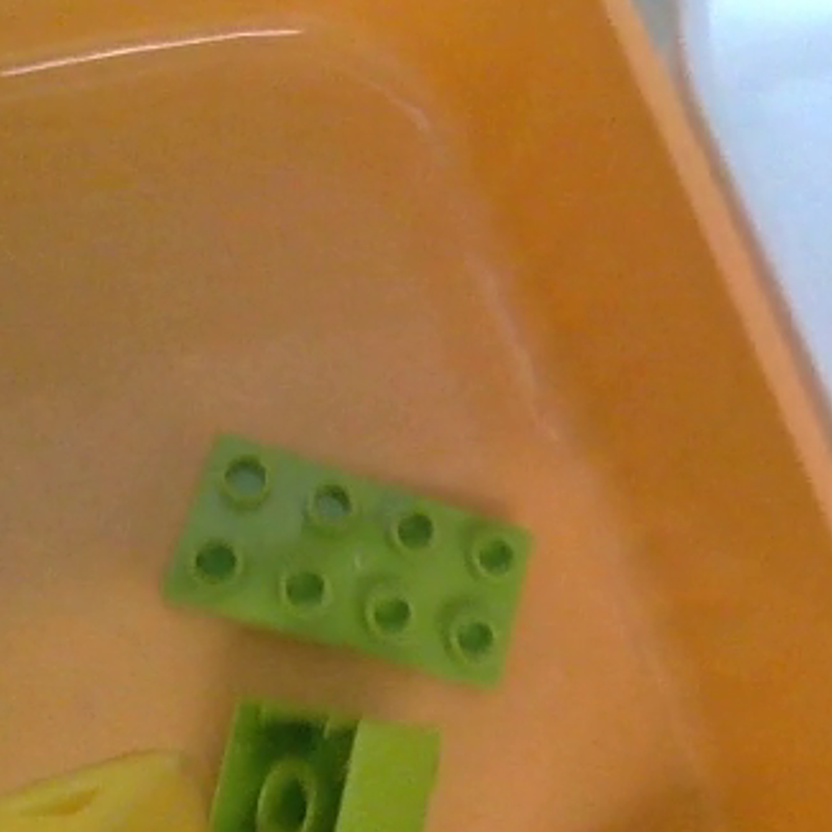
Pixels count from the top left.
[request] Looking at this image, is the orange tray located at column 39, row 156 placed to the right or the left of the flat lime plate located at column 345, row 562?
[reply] left
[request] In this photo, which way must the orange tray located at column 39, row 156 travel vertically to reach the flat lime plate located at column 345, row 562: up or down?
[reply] down
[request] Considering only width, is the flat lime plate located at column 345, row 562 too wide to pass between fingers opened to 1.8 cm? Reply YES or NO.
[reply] YES
